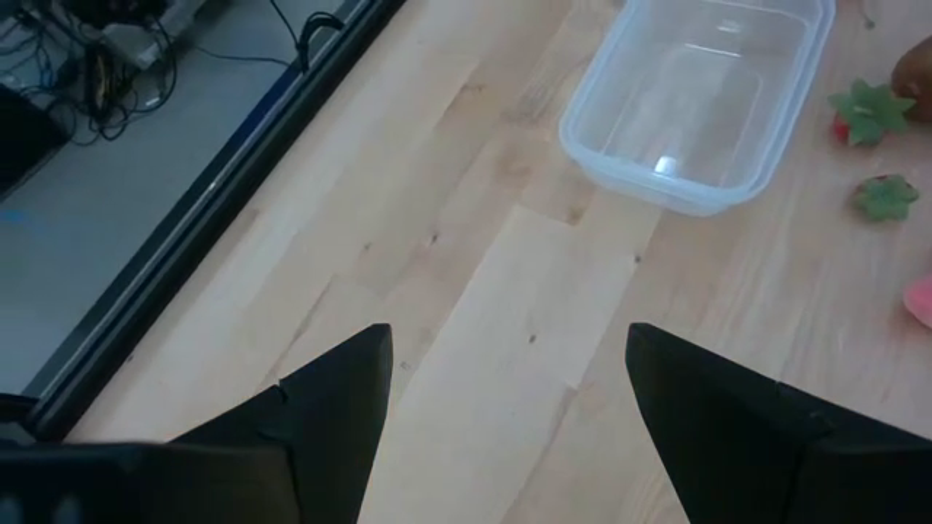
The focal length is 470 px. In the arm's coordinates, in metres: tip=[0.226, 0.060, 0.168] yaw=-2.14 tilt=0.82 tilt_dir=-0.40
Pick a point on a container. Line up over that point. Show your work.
Container: pixel (680, 115)
Going straight down, the gripper lands at: (544, 435)
Error right in the image ≈ 0.112 m
Error up in the image ≈ 0.214 m
Image right, in the arm's axes = (cos(yaw), sin(yaw)) = (cos(-2.14), sin(-2.14)) = (-0.539, -0.842)
Image up, in the arm's axes = (-sin(yaw), cos(yaw)) = (0.842, -0.539)
Move = error right × image right + error up × image up = 0.112 × (-0.539, -0.842) + 0.214 × (0.842, -0.539) = (0.120, -0.210) m
Target = tip + move = (0.226, 0.060) + (0.120, -0.210) = (0.346, -0.150) m
Distance to move = √(0.120² + (-0.210)²) = 0.242 m
Lined up to begin with (within 0.02 m)? 0.242 ≥ 0.02, so no
